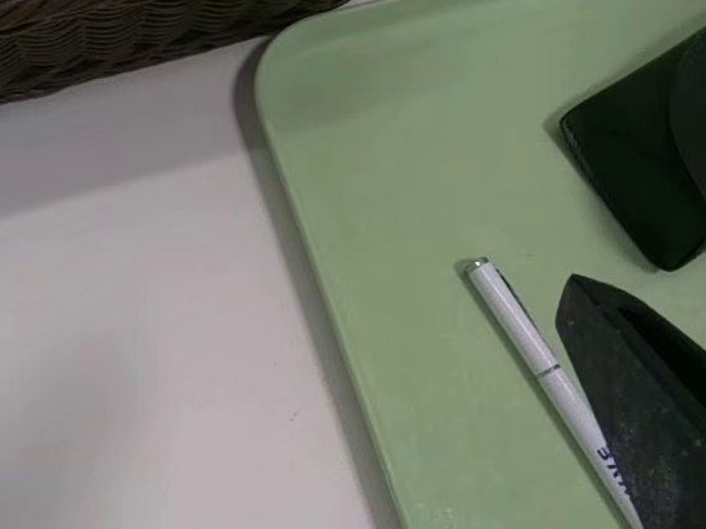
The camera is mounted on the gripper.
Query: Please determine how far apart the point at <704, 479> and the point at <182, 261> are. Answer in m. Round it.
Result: about 0.23 m
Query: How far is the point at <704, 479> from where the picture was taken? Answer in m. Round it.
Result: about 0.10 m
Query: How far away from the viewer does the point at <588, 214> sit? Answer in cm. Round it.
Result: about 33 cm
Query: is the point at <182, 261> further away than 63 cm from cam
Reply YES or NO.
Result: NO
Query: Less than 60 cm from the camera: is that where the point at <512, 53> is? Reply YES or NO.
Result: YES
